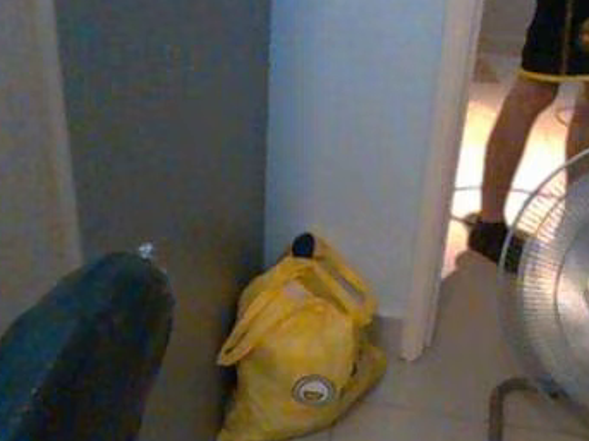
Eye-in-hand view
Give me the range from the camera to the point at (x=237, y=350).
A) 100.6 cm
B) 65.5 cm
A) 100.6 cm
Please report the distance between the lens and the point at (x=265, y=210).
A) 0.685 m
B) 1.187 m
B) 1.187 m
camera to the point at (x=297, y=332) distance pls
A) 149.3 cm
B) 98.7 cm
B) 98.7 cm
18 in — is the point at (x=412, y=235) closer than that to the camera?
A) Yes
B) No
B) No
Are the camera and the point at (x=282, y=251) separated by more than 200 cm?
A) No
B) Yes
A) No
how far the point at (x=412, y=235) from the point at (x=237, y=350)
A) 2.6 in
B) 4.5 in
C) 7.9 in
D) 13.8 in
D) 13.8 in
